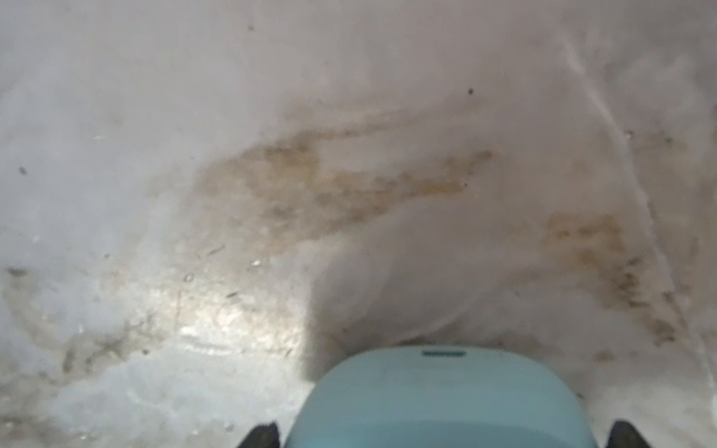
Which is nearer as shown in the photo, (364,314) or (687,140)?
(687,140)

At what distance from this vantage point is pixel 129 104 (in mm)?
101

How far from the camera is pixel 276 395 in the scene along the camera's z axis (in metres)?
0.118

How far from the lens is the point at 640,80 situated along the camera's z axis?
8.2 cm

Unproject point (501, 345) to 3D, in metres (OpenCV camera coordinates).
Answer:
(0.030, 0.023, 0.104)

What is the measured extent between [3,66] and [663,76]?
0.119m

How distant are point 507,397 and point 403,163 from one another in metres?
0.042

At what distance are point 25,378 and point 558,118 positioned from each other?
0.122 m

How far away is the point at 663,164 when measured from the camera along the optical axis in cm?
8.6

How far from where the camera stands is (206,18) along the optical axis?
0.305 ft

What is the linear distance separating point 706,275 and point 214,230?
96mm

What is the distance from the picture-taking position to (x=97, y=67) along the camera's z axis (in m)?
0.100

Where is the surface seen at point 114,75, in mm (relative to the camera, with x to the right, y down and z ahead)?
(-43, -26, 100)

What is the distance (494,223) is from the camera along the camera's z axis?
0.096 m

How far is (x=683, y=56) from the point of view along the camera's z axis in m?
0.079

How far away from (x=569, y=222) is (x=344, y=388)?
0.163 ft

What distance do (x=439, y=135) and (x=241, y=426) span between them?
0.074 metres

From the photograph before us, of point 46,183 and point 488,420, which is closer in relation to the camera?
point 488,420

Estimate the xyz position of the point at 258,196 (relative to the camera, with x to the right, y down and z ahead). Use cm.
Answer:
(-1.8, -0.5, 10.3)

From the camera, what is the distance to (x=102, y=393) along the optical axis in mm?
126
